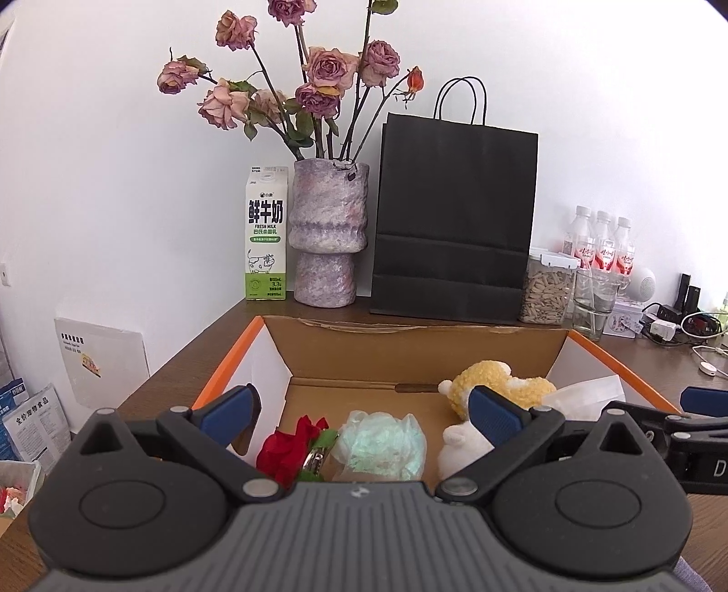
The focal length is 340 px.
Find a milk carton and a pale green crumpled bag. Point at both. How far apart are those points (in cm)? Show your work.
Milk carton: pixel (266, 232), depth: about 54.8 cm
Pale green crumpled bag: pixel (382, 444), depth: about 18.3 cm
Difference in the image plane: about 26.3 cm
Depth difference = 54.8 - 18.3 = 36.5 cm
Total distance = sqrt(difference in the image plane^2 + depth difference^2) = sqrt(26.3^2 + 36.5^2) = 45.0 cm
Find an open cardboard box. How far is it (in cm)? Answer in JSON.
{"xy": [423, 346], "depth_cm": 32.2}
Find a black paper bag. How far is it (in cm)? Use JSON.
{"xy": [455, 223], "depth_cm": 50.9}
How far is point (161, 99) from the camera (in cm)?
56.3
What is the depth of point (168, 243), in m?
0.664
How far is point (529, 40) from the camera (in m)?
0.475
